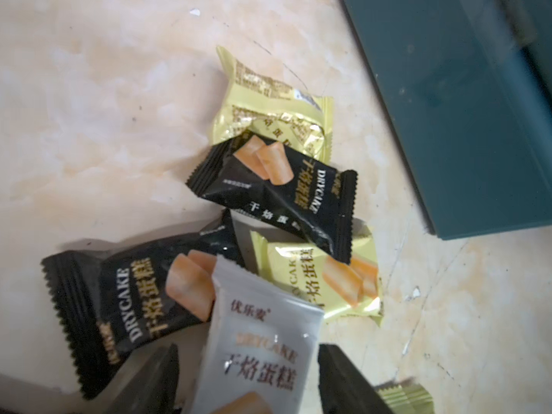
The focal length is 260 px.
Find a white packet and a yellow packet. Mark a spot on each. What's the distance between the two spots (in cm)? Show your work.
White packet: pixel (241, 409), depth ≈ 9.4 cm
Yellow packet: pixel (266, 107), depth ≈ 13.1 cm
Offset in the image plane ≈ 11.8 cm
Depth offset = 13.1 − 9.4 = 3.7 cm
Distance = √(offset in the image plane² + depth offset²) = √(11.8² + 3.7²) = 12.4 cm
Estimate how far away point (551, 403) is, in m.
0.180
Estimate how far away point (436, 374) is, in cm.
15.9
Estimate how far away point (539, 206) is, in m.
0.124
